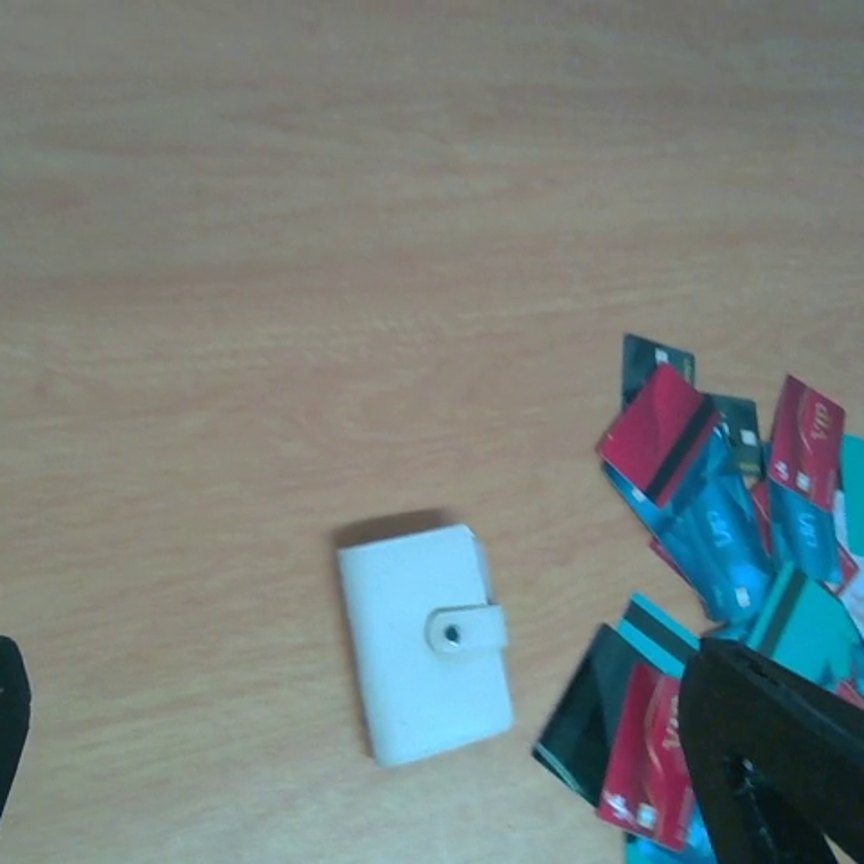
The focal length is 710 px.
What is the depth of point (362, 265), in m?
0.41
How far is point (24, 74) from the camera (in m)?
0.38
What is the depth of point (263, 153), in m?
0.41
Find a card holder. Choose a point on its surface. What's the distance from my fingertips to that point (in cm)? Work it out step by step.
Where the fingertips would meet: pixel (353, 676), depth ≈ 9.5 cm
Card holder: pixel (429, 630), depth ≈ 35.5 cm
Ahead = object depth - fingertip depth = 35.5 - 9.5 = 26.0 cm
Right of the fingertips ≈ 4.0 cm
Down from the fingertips ≈ 6.9 cm
Total distance = √(ahead² + right² + down²) = √(26.0² + 4.0² + 6.9²) = 27.2 cm
